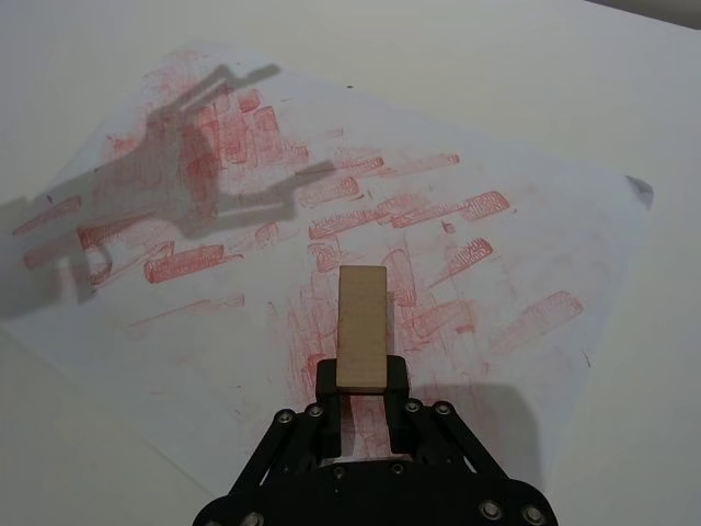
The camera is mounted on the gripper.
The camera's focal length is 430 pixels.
Operator: i need the depth for point (532, 379)
1) 245 mm
2) 370 mm
3) 162 mm
4) 560 mm
Robot: 3
Operator: For this image, determine the depth of point (468, 107).
1) 139 mm
2) 94 mm
3) 63 mm
4) 205 mm
Robot: 4
Operator: Quick one: depth of point (177, 282)?
1) 202 mm
2) 109 mm
3) 59 mm
Robot: 1
Operator: Depth to point (627, 118), please.
1) 104 mm
2) 30 mm
3) 192 mm
4) 56 mm
Robot: 3
Operator: What's the camera depth reading for point (561, 447)?
1) 252 mm
2) 153 mm
3) 93 mm
4) 57 mm
Robot: 2
